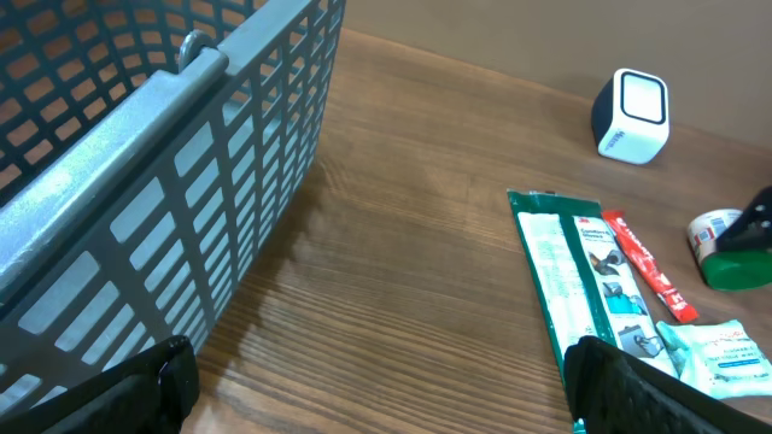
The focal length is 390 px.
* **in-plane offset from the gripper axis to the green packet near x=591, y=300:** right by 22.5 centimeters, down by 19.8 centimeters
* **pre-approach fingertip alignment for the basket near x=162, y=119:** left by 7.5 centimeters, up by 4.4 centimeters
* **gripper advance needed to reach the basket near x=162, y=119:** 6.1 centimeters
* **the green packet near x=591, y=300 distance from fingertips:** 40.6 centimeters
